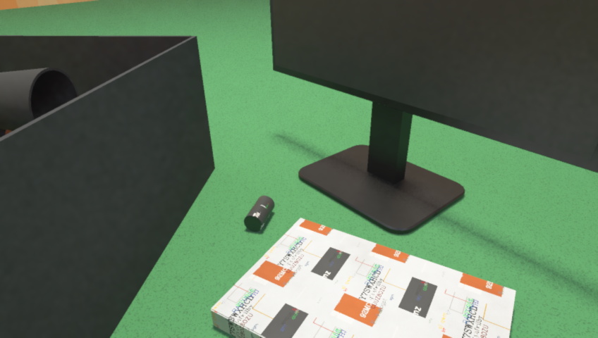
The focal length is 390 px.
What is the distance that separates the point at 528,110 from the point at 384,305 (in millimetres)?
248

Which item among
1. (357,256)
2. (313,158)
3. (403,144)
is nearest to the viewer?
(357,256)

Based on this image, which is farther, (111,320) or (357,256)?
(357,256)

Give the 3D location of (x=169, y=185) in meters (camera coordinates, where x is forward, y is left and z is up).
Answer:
(0.493, 0.164, -0.021)

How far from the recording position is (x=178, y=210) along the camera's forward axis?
52.4 centimetres

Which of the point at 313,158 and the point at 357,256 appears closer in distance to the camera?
the point at 357,256

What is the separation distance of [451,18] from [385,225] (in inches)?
10.20

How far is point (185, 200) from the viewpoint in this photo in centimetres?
54.7

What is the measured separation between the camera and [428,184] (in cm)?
59.3

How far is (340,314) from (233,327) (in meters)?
0.102

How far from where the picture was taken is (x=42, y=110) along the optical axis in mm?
487

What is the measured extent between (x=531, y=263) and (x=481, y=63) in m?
0.239

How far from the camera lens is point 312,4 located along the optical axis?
23.32 inches

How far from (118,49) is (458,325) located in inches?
22.60

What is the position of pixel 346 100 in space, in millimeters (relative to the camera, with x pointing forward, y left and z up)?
(972, -119, 172)

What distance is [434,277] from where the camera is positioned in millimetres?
405

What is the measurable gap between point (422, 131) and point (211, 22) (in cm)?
172.2

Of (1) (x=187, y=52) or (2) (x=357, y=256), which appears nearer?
(2) (x=357, y=256)

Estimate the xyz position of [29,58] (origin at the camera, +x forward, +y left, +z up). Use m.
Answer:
(0.605, 0.419, 0.173)

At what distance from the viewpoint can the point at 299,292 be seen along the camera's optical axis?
390 mm

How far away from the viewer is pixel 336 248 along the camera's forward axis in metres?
0.448

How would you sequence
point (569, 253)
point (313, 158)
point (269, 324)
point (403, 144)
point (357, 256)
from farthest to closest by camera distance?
point (313, 158), point (403, 144), point (569, 253), point (357, 256), point (269, 324)

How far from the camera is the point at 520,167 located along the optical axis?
0.656 metres
